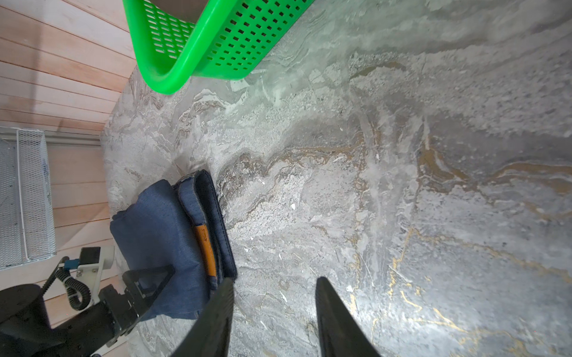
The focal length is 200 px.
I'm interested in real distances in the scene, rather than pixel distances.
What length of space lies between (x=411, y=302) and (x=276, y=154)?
0.166 metres

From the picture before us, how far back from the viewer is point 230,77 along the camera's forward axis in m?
0.224

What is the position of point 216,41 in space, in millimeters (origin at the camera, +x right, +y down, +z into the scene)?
(-45, -102, 164)

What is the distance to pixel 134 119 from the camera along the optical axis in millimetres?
477

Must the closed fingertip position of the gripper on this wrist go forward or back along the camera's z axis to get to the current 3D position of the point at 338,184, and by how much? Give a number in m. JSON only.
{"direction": "forward", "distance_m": 0.086}

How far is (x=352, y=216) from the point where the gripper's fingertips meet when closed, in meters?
0.108

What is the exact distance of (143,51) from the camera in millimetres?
201

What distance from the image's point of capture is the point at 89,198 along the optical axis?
2.247 ft

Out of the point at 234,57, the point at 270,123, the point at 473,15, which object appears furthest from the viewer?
the point at 270,123

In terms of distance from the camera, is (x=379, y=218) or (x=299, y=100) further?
(x=299, y=100)

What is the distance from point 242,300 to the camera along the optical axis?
10.56 inches

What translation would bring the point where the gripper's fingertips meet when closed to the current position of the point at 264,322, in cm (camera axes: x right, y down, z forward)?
(-0.9, 11.9, 15.0)

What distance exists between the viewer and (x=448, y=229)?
13.5cm

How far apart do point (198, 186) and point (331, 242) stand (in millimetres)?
208

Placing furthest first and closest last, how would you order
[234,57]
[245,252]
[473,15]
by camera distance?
[245,252] > [234,57] > [473,15]

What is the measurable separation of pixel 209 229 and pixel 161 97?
264mm

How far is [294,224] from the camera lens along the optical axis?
0.211 meters

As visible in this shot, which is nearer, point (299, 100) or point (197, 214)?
point (299, 100)

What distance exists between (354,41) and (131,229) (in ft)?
1.450

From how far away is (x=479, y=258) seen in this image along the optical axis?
127 millimetres

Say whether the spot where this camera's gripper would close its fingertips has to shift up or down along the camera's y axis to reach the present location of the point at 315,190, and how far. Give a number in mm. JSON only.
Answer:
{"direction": "up", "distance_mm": 36}

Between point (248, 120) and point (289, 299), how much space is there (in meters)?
0.197

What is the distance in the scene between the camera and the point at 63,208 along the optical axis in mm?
633

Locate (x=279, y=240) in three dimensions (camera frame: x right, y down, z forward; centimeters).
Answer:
(0.8, 6.9, 22.4)

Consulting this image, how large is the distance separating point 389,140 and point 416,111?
25mm

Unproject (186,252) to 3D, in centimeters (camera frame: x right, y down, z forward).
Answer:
(-12.7, 10.8, 30.0)

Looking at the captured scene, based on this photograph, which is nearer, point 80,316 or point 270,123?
point 270,123
